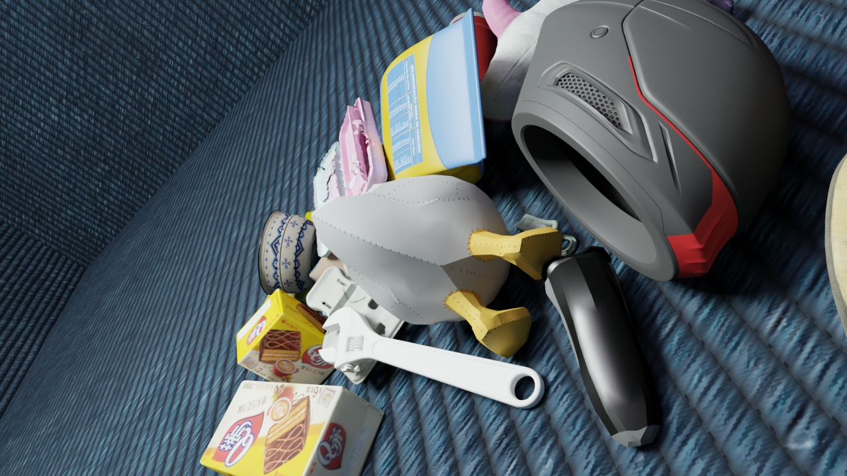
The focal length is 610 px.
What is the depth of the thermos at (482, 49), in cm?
87.7
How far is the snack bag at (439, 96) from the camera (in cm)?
68.9
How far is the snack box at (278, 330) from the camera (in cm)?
73.7
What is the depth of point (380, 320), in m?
0.659
